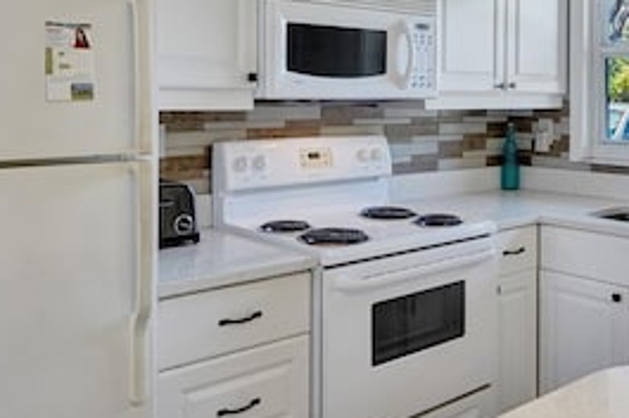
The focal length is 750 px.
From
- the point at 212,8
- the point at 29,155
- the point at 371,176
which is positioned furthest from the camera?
the point at 371,176

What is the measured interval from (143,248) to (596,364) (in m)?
1.85

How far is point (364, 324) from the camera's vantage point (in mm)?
2412

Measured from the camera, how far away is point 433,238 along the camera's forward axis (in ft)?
8.44

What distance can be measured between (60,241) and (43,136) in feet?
0.76

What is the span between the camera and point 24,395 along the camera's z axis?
5.70 feet

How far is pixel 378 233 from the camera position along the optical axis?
8.58ft

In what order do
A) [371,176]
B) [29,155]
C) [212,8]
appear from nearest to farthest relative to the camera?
1. [29,155]
2. [212,8]
3. [371,176]

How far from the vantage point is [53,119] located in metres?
1.68

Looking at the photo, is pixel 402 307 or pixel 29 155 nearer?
pixel 29 155

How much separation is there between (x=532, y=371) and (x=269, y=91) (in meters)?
1.58

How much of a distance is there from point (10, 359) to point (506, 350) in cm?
188

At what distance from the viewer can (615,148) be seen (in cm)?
337

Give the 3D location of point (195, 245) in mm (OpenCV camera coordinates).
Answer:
(-369, 105, 2475)

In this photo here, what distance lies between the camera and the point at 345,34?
2664 mm

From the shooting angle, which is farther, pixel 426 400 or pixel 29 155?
pixel 426 400

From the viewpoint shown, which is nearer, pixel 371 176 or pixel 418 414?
pixel 418 414

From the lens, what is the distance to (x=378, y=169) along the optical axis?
3184mm

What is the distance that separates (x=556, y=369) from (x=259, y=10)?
71.6 inches

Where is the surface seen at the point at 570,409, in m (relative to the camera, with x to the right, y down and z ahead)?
(0.37, 0.29, 1.10)

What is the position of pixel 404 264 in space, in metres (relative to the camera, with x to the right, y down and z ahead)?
(0.30, 0.17, 2.48)

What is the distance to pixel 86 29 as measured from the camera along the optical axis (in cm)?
169

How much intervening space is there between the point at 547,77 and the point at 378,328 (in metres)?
1.63
